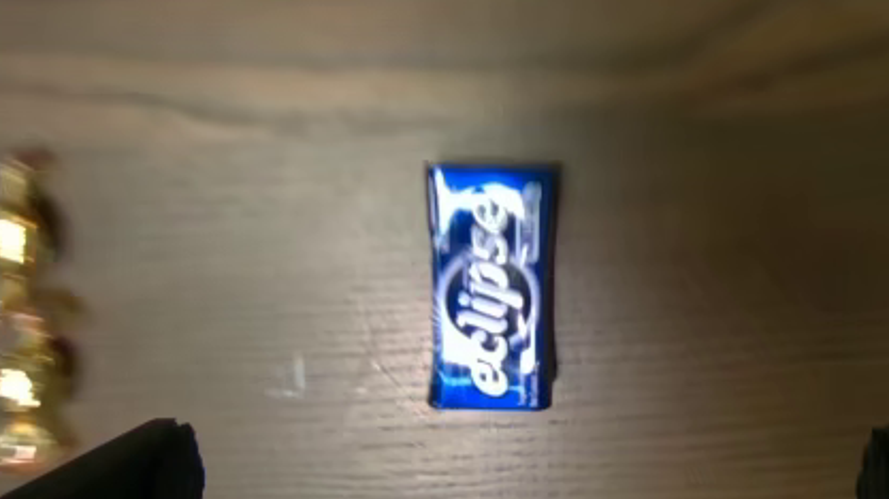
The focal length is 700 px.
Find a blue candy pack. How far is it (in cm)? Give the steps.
Pixel: (489, 312)
Edges: (493, 165), (493, 408)
Apparent size = 408 - 165 = 243 px
True size: about 7.5 cm
Distance = focal length * true size / apparent size = 700 * 7.5 / 243 = 21.6 cm
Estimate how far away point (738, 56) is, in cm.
22.6
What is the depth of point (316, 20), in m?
0.227
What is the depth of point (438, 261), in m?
0.210
